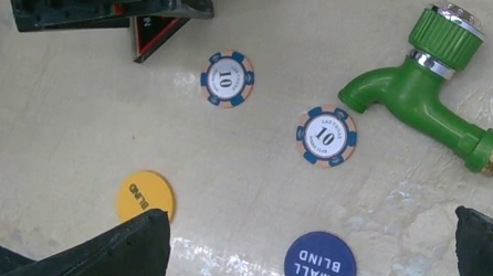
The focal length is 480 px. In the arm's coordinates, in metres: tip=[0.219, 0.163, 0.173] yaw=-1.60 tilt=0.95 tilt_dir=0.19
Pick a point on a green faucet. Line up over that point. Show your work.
Green faucet: at (402, 87)
Spot straight below the gripper: (388, 206)
Error right in the picture ≈ 0.013 m
Error up in the picture ≈ 0.069 m
Picture right, in the arm's axes = (cos(yaw), sin(yaw)) = (cos(-1.60), sin(-1.60)) = (-0.029, -1.000)
Picture up, in the arm's axes = (-sin(yaw), cos(yaw)) = (1.000, -0.029)
Move = error right × picture right + error up × picture up = 0.013 × (-0.029, -1.000) + 0.069 × (1.000, -0.029) = (0.069, -0.015) m
New position = tip + move = (0.219, 0.163) + (0.069, -0.015) = (0.288, 0.148) m
Length of the move = √(0.069² + (-0.015)²) = 0.071 m
Lined up before the move (within 0.02 m)? 0.071 ≥ 0.02, so no
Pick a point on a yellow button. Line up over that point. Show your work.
Yellow button: at (146, 193)
Spot straight below the gripper: (388, 206)
Error right in the picture ≈ -0.173 m
Error up in the picture ≈ 0.007 m
Picture right, in the arm's axes = (cos(yaw), sin(yaw)) = (cos(-1.60), sin(-1.60)) = (-0.029, -1.000)
Picture up, in the arm's axes = (-sin(yaw), cos(yaw)) = (1.000, -0.029)
Move = error right × picture right + error up × picture up = -0.173 × (-0.029, -1.000) + 0.007 × (1.000, -0.029) = (0.012, 0.173) m
New position = tip + move = (0.219, 0.163) + (0.012, 0.173) = (0.231, 0.336) m
Length of the move = √(0.012² + 0.173²) = 0.173 m
Lined up before the move (within 0.02 m)? 0.173 ≥ 0.02, so no
